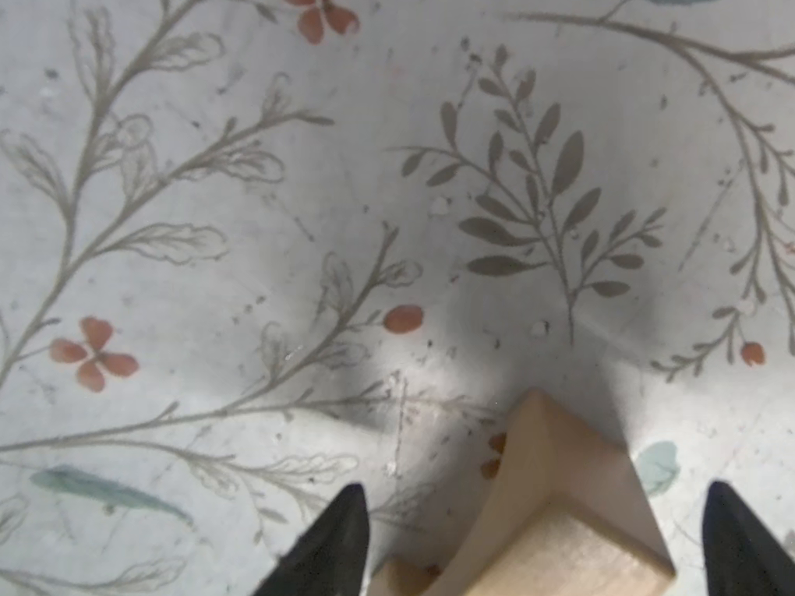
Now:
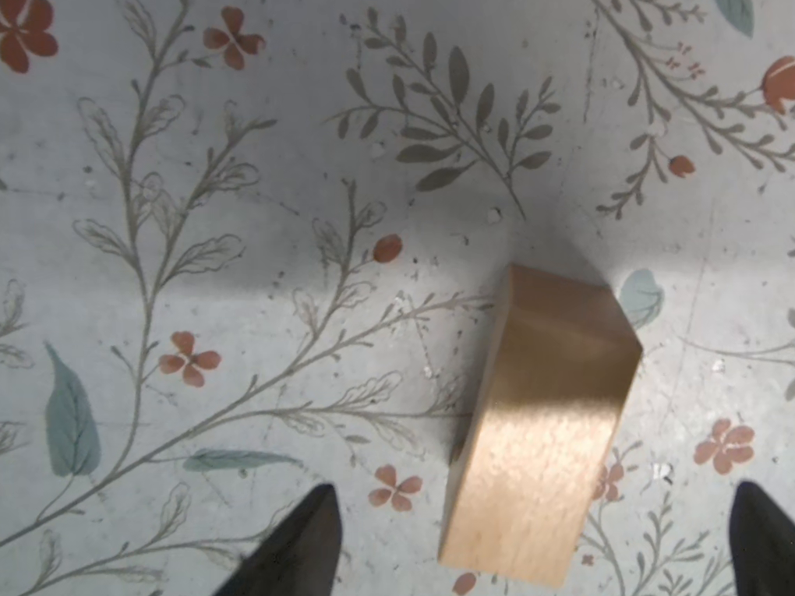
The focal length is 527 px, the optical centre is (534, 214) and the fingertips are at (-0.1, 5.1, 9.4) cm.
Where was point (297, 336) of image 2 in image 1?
[249, 377]
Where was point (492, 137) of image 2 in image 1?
[575, 245]
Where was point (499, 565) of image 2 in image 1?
out of view
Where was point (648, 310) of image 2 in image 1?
[657, 485]
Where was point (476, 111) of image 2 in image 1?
[571, 210]
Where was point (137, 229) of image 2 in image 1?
[90, 174]
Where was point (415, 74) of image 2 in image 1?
[520, 141]
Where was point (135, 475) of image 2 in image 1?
out of view
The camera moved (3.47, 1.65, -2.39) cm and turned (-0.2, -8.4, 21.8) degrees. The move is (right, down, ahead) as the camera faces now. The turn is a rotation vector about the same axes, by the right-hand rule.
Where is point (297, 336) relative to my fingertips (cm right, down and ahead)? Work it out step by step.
Match in image 1: (249, 377)
Lens distortion: small
Without the rotation = (249, 377) rotated by (0.2, 8.4, -21.8) degrees = (415, 441)
Parallax in x = 415 - 297 = 118 px
Pixels from centre = 415 - 534 = -119 px
Depth = (focal length × move right - pixels from centre × move ahead) / parallax = (527 × 3.47 - (-119) × (-2.39)) / 118 = (1828.69 - 284.41) / 118 = 1544.28 / 118 = 13.1 cm
Right of the camera = (x - centre x) × depth / focal length = (297 - 534) × 13.1 / 527 = -5.9 cm
Down from the camera = (y - centre y) × depth / focal length = (336 - 214) × 13.1 / 527 = 3.0 cm
From the fingertips = (right, down, depth) - fingertips = (-5.9, 3.0, 13.1) - (-0.1, 5.1, 9.4) = (-5.8, -2.1, 3.7) cm
Would closing now pinch that exact spot? no
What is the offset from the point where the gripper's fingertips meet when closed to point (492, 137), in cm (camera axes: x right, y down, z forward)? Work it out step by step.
Match in image 1: (575, 245)
Lens distortion: small
Without the rotation = (575, 245) rotated by (0.2, 8.4, -21.8) degrees = (661, 211)
Parallax in x = 661 - 492 = 169 px
Pixels from centre = 661 - 534 = 127 px
Depth = (focal length × move right - pixels from centre × move ahead) / parallax = (527 × 3.47 - 127 × (-2.39)) / 169 = (1828.69 - (-303.53)) / 169 = 2132.22 / 169 = 12.6 cm
Right of the camera = (x - centre x) × depth / focal length = (492 - 534) × 12.6 / 527 = -1.0 cm
Down from the camera = (y - centre y) × depth / focal length = (137 - 214) × 12.6 / 527 = -1.8 cm
From the fingertips = (right, down, depth) - fingertips = (-1.0, -1.8, 12.6) - (-0.1, 5.1, 9.4) = (-0.9, -6.9, 3.2) cm
Would closing now pinch that exact spot? no
